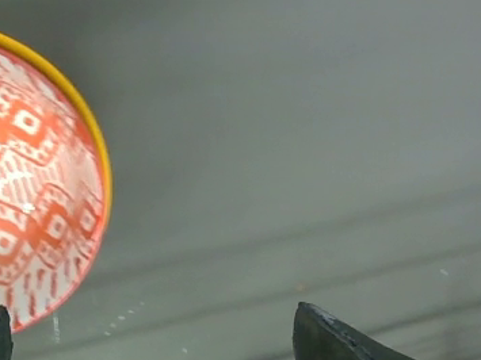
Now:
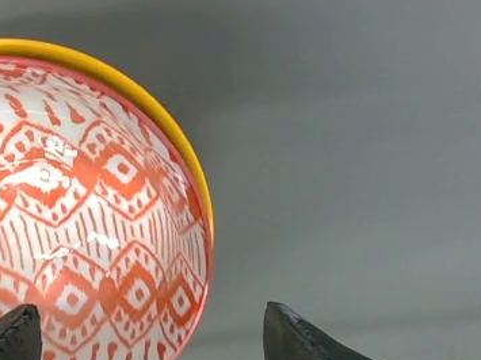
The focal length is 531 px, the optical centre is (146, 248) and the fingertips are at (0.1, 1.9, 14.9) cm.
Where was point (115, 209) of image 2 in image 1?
[28, 158]
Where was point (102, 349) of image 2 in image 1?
[32, 276]
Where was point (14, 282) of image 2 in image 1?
out of view
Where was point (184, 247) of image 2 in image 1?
[83, 175]
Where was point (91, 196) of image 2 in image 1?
[6, 151]
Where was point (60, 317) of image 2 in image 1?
out of view
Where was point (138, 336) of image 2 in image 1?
[60, 258]
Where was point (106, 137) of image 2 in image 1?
[9, 96]
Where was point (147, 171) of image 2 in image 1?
[47, 120]
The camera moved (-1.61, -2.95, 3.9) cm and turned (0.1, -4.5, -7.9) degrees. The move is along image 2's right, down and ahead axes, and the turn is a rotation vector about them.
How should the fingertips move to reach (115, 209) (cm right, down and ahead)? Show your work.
Match in image 1: (28, 158)
Lens distortion: small
Corrected for the turn = (28, 158) rotated by (-0.1, 4.5, 7.9) degrees = (84, 148)
Shift in y = 148 - 209 = -61 px
Pixels from centre = 148 - 248 = -100 px
Depth = (focal length * move down - pixels from centre * move ahead) / shift = (531 * (-2.95) - (-100) * 3.9) / (-61) = (-1566.45 - (-390)) / (-61) = -1176.45 / (-61) = 19.3 cm
Right of the camera = (x - centre x) * depth / focal length = (115 - 146) * 19.3 / 531 = -1.1 cm
Down from the camera = (y - centre y) * depth / focal length = (209 - 248) * 19.3 / 531 = -1.4 cm
From the fingertips = (right, down, depth) - fingertips = (-1.1, -1.4, 19.3) - (0.1, 1.9, 14.9) = (-1.2, -3.3, 4.4) cm
Would the fingertips close on that exact spot? no
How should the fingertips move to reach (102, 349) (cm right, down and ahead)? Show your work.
Match in image 1: (32, 276)
Lens distortion: small
Corrected for the turn = (32, 276) rotated by (-0.1, 4.5, 7.9) degrees = (72, 264)
Shift in y = 264 - 349 = -85 px
Pixels from centre = 264 - 248 = 16 px
Depth = (focal length * move down - pixels from centre * move ahead) / shift = (531 * (-2.95) - 16 * 3.9) / (-85) = (-1566.45 - 62.4) / (-85) = -1628.85 / (-85) = 19.2 cm
Right of the camera = (x - centre x) * depth / focal length = (102 - 146) * 19.2 / 531 = -1.6 cm
Down from the camera = (y - centre y) * depth / focal length = (349 - 248) * 19.2 / 531 = 3.7 cm
From the fingertips = (right, down, depth) - fingertips = (-1.6, 3.7, 19.2) - (0.1, 1.9, 14.9) = (-1.7, 1.8, 4.3) cm
Would the fingertips close on that exact spot? no
